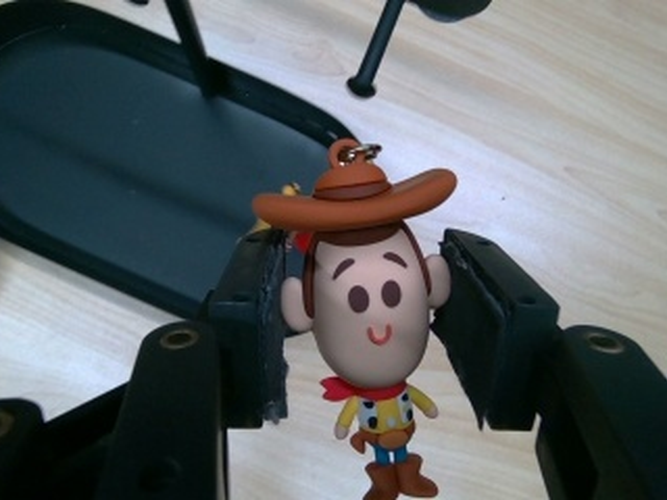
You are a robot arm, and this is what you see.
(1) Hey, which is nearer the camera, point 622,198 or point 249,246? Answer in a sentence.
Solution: Point 249,246 is closer to the camera.
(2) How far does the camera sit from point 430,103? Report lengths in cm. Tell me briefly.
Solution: Roughly 32.2 cm.
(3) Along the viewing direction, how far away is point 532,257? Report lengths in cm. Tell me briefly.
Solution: Around 31.8 cm.
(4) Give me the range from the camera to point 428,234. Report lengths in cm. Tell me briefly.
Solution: Approximately 31.4 cm.
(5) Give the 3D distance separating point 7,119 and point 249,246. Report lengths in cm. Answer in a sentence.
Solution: I'd say 29.6 cm.
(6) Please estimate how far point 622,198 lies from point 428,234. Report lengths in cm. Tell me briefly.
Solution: Straight line: 14.5 cm.
